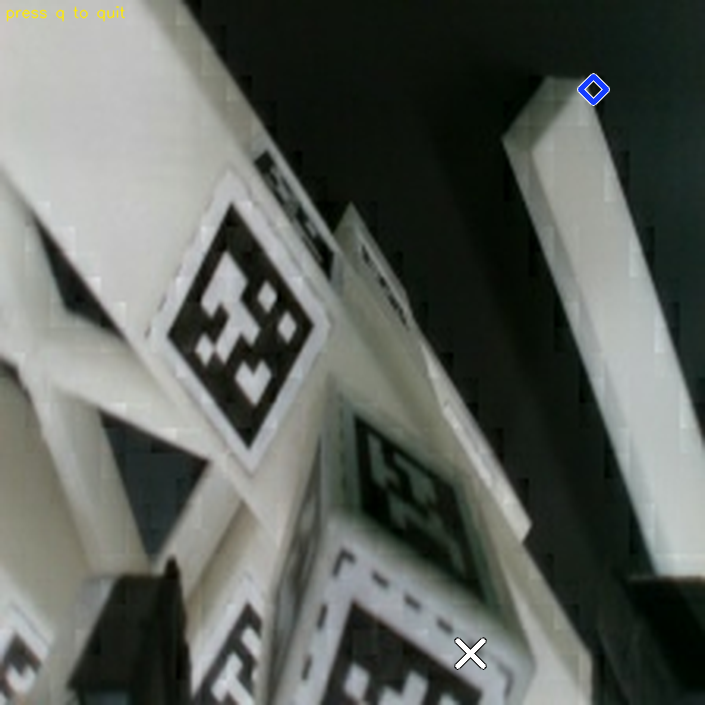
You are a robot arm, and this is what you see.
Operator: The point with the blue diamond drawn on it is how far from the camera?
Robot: ~7.4in
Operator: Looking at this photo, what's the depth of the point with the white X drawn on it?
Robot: ~2.6in
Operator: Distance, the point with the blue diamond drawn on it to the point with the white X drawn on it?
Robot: ~6.4in
